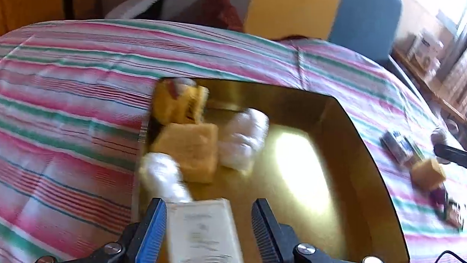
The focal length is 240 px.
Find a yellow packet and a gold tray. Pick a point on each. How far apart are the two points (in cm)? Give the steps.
Yellow packet: at (178, 100), depth ≈ 26.9 cm
Gold tray: at (358, 149), depth ≈ 27.0 cm
Offset across the image ≈ 24.5 cm
Depth offset = 27.0 - 26.9 = 0.1 cm
Straight-line distance = √(offset across the image² + depth offset²) = √(24.5² + 0.1²) = 24.5 cm
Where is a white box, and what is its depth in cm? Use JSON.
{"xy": [206, 260], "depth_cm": 15.3}
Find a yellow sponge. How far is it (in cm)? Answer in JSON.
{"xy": [191, 149], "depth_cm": 24.2}
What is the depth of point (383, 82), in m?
0.481
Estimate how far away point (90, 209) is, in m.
0.215
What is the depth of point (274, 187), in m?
0.270
